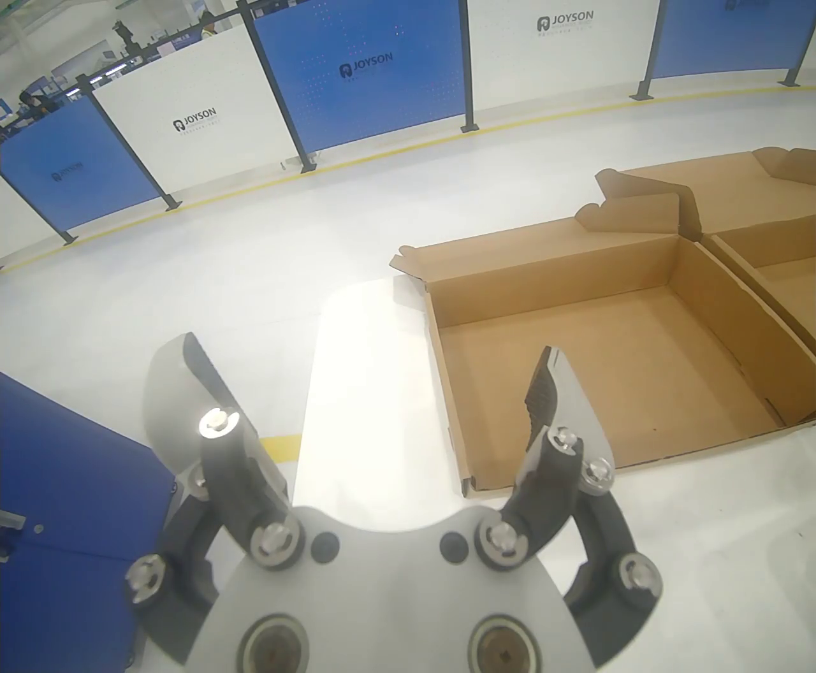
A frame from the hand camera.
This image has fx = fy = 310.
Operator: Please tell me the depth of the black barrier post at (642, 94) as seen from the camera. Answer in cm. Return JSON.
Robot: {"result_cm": 241.1}
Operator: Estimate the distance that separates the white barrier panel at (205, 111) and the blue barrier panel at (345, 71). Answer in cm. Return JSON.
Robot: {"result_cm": 119.6}
